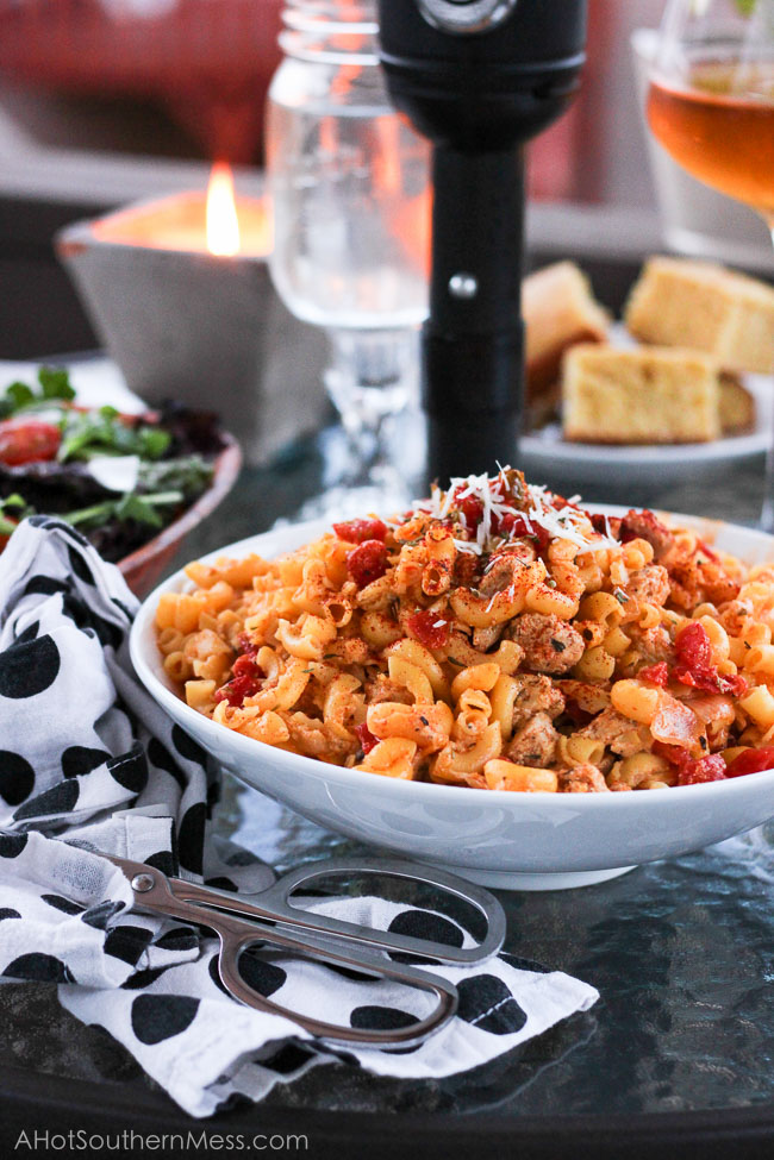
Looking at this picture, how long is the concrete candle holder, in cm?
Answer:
16 cm
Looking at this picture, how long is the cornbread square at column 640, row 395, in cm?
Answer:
8 cm
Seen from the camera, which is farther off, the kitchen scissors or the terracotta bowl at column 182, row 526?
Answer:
The terracotta bowl
